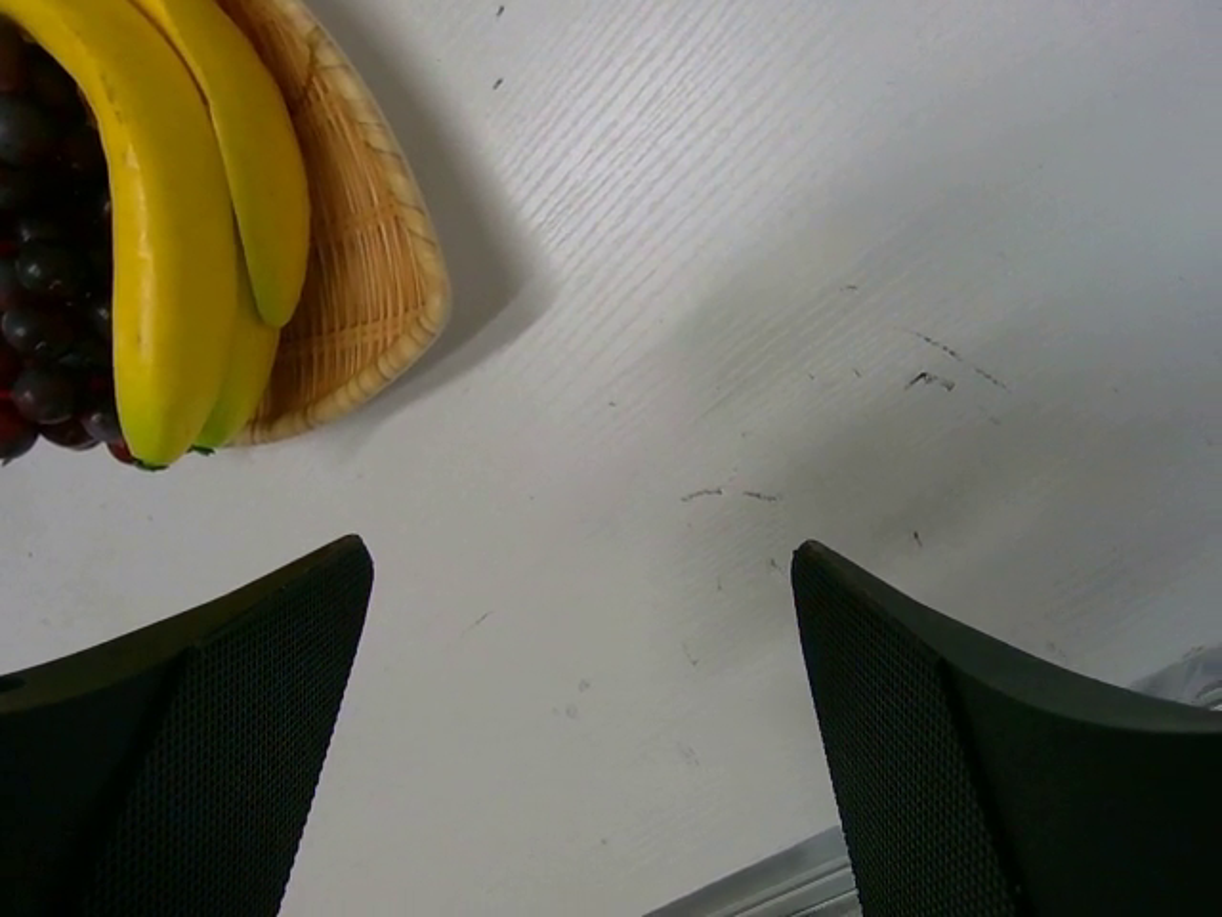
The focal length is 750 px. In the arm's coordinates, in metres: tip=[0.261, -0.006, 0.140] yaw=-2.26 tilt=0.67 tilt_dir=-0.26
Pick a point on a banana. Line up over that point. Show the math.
Banana: pixel (172, 209)
Where the gripper would land: (707, 419)
Gap right in the image ≈ -0.152 m
Gap up in the image ≈ 0.069 m
Image right, in the arm's axes = (cos(yaw), sin(yaw)) = (cos(-2.26), sin(-2.26)) = (-0.636, -0.772)
Image up, in the arm's axes = (-sin(yaw), cos(yaw)) = (0.772, -0.636)
Move = gap right * image right + gap up * image up = -0.152 * (-0.636, -0.772) + 0.069 * (0.772, -0.636) = (0.150, 0.073) m
Goal = tip + move = (0.261, -0.006) + (0.150, 0.073) = (0.411, 0.067) m
Distance to move = sqrt(0.150^2 + 0.073^2) = 0.167 m
Already lined up (within 0.02 m)? 0.167 >= 0.02, so no
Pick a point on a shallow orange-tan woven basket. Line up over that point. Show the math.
Shallow orange-tan woven basket: pixel (375, 300)
Where the gripper would land: (707, 419)
Gap right in the image ≈ -0.118 m
Gap up in the image ≈ 0.040 m
Image right, in the arm's axes = (cos(yaw), sin(yaw)) = (cos(-2.26), sin(-2.26)) = (-0.636, -0.772)
Image up, in the arm's axes = (-sin(yaw), cos(yaw)) = (0.772, -0.636)
Move = gap right * image right + gap up * image up = -0.118 * (-0.636, -0.772) + 0.040 * (0.772, -0.636) = (0.106, 0.066) m
Goal = tip + move = (0.261, -0.006) + (0.106, 0.066) = (0.367, 0.060) m
Distance to move = sqrt(0.106^2 + 0.066^2) = 0.125 m
Already lined up (within 0.02 m)? 0.125 >= 0.02, so no
